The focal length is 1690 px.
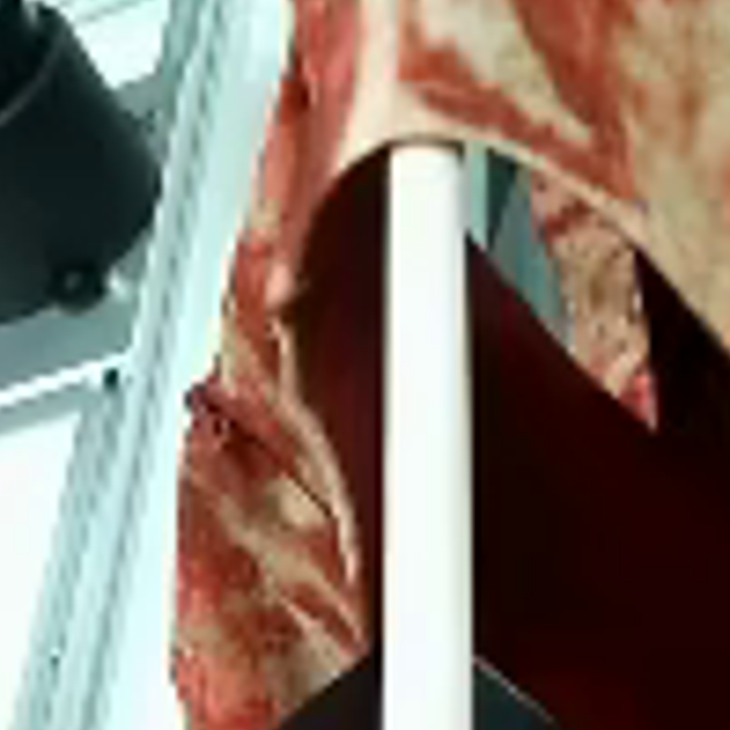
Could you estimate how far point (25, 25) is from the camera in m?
0.626

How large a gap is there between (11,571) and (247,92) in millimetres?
250

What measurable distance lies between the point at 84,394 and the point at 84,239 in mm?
66

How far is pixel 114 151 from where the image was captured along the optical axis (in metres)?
0.651

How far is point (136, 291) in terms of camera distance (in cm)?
63.2

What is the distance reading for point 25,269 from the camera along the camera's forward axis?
637mm

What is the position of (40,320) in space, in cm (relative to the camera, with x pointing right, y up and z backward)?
(-12.2, 1.6, -64.4)

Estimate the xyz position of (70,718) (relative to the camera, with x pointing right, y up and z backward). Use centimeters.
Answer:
(-8.6, -10.4, -49.1)

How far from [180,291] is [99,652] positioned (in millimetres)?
166

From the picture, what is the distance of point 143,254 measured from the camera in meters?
0.650

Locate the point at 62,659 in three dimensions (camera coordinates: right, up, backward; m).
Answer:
(-0.092, -0.090, -0.511)

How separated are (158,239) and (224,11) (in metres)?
0.169

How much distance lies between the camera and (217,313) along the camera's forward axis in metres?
0.610

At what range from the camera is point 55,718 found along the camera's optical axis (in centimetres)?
49.4

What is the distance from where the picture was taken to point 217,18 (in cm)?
77.3

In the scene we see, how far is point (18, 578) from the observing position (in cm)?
55.1
